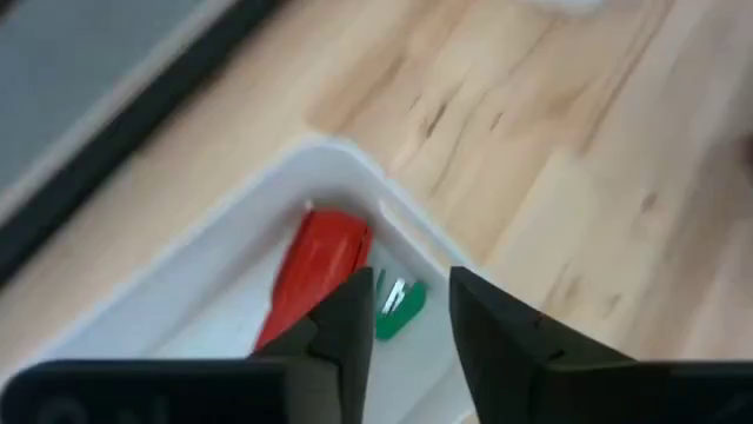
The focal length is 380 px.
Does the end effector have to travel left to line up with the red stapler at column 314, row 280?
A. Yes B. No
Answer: A
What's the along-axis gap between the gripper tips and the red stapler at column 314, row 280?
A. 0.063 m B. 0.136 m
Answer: A
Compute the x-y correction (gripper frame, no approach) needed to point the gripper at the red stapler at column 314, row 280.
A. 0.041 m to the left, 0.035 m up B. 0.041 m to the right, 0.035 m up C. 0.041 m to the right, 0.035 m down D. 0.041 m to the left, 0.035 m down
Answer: D
